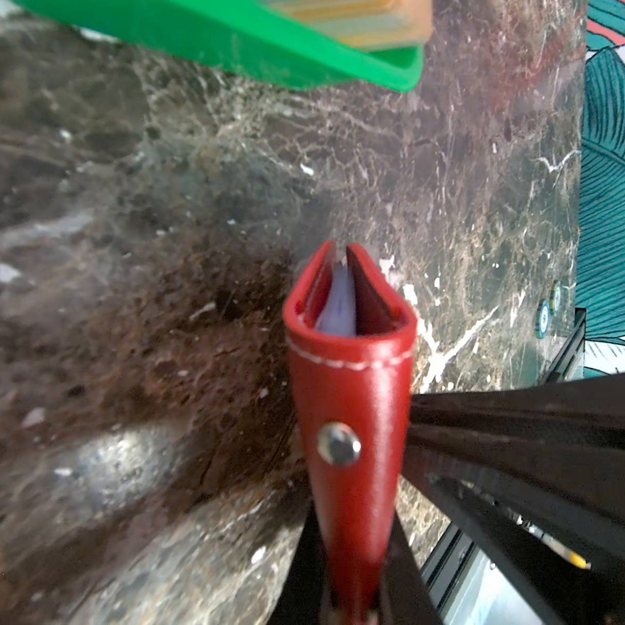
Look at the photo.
<question>Which side, left or right, should the arm veer to deliberately nudge the green tray at pixel (161, 24)?</question>
<answer>left</answer>
<question>Does moving the green tray at pixel (161, 24) to the image centre require decreasing its x-coordinate?</question>
<answer>no</answer>
